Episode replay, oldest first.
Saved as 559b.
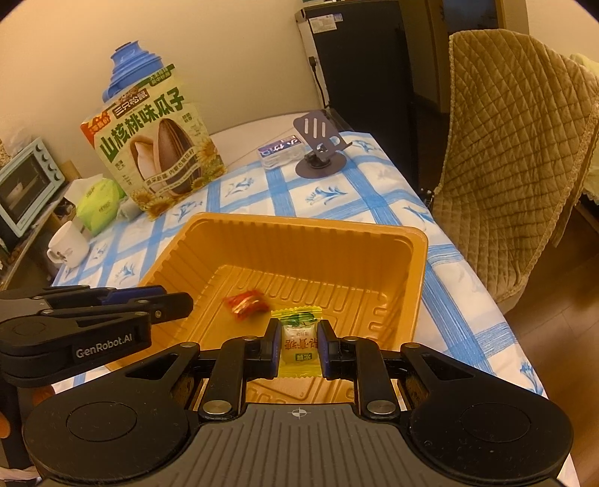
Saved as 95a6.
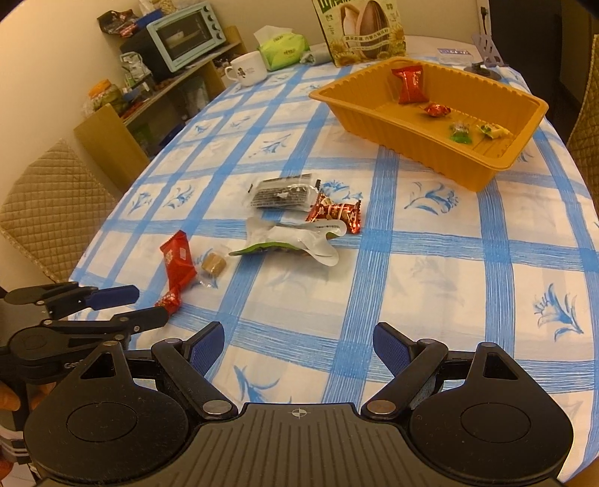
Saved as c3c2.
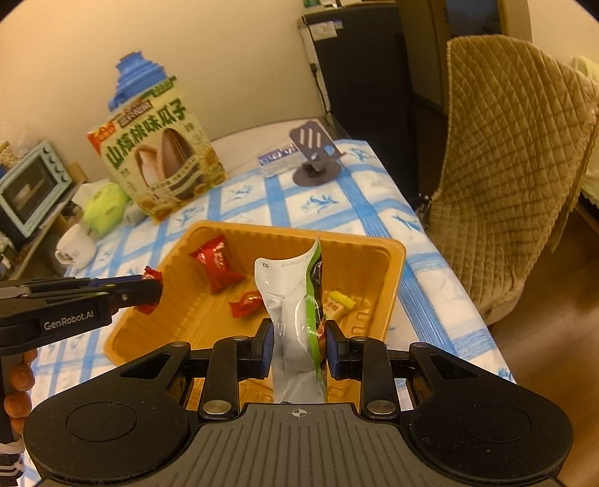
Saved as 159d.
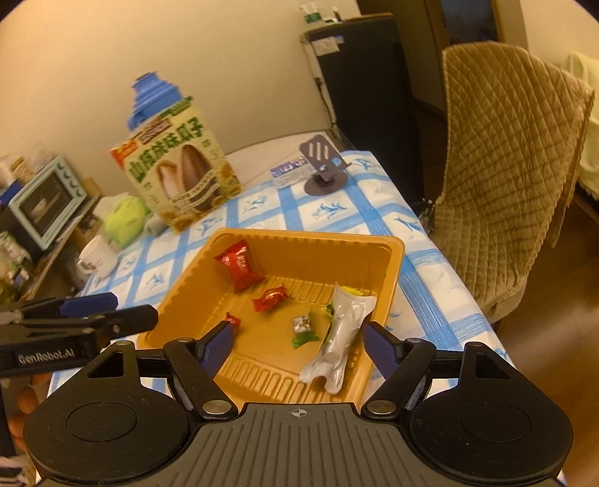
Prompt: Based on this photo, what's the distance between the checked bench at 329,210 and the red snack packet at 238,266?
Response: 18.6 centimetres

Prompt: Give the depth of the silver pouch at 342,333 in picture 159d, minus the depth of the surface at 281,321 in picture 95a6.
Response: 3.9 centimetres

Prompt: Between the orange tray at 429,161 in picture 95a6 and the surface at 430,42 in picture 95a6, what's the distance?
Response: 66.9 centimetres

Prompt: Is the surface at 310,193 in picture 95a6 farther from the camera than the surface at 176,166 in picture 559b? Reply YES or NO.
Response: NO

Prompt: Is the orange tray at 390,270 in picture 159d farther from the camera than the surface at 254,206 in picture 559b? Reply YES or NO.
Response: NO

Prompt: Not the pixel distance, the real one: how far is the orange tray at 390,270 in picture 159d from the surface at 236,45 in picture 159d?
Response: 111.8 centimetres

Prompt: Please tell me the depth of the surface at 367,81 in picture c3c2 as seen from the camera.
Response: 73.2 centimetres

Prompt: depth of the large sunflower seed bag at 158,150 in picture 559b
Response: 43.5 centimetres

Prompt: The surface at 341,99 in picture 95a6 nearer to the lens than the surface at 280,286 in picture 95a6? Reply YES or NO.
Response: NO

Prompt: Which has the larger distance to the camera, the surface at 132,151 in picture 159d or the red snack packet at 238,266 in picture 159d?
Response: the surface at 132,151 in picture 159d

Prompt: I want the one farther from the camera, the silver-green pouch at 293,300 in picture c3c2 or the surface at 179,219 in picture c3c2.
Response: the surface at 179,219 in picture c3c2

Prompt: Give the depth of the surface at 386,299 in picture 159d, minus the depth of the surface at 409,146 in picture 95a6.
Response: -4.0 centimetres

